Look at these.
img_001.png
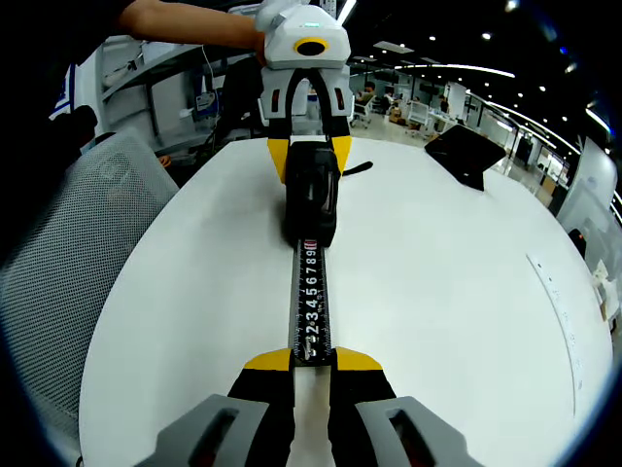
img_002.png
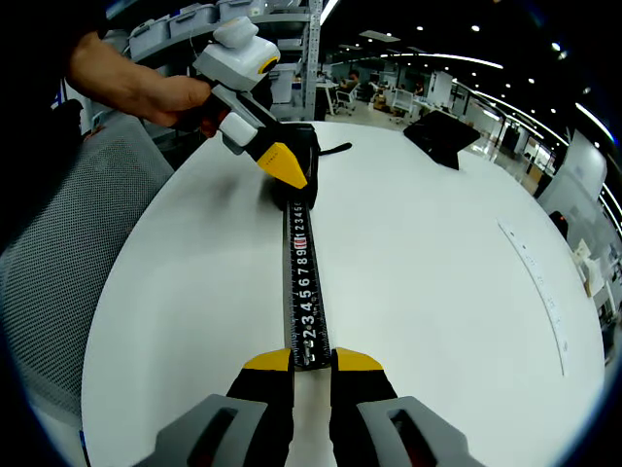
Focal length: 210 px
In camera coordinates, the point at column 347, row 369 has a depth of 8.2 centimeters.
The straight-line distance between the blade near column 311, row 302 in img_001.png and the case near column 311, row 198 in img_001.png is 8.3 centimeters.
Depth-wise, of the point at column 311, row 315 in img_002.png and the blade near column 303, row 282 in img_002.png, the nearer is the point at column 311, row 315 in img_002.png.
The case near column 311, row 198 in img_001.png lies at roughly 16.8 centimeters from the camera.
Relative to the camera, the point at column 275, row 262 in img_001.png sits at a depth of 18.8 centimeters.
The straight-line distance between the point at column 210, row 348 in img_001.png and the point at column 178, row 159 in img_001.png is 160.0 centimeters.
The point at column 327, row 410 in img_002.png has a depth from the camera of 10.4 centimeters.
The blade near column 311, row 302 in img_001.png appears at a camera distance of 14.2 centimeters.
